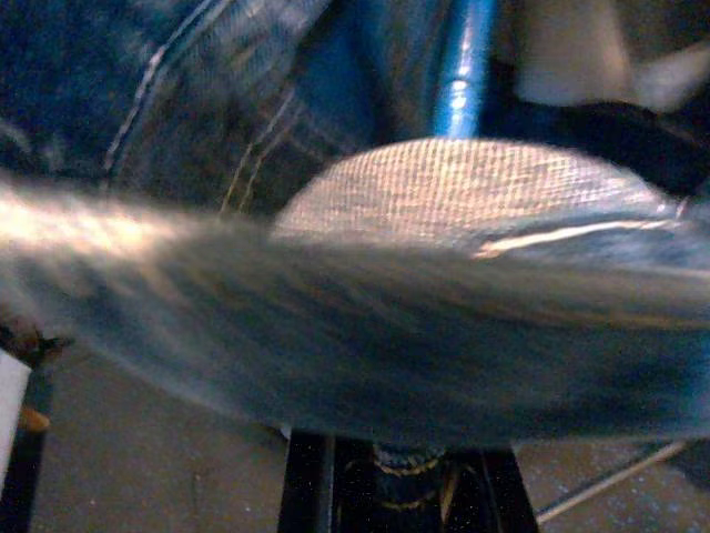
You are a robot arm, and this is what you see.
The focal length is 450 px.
Query: The spot at pixel (652,471): less than 100 centimetres from camera? (Y/N)
Result: Y
Query: From this vantage point, how far off is the spot at pixel (407,345)? Give it in cm.
Result: 6.3
Query: Estimate the distance between the camera and the spot at pixel (389,502). Give it in cm.
Result: 6.9
Query: Range to the spot at pixel (382,285)? Give it in cm.
Result: 6.1
Query: Tell me how far into the scene the spot at pixel (409,474) sits, measured from the camera. Give it in cm.
Result: 6.9
Query: Find the distance between the spot at pixel (464,201) and the camera. Give it in cm.
Result: 6.8
Query: What's the distance to the spot at pixel (539,436) from the camera position? Give it in cm.
Result: 6.8
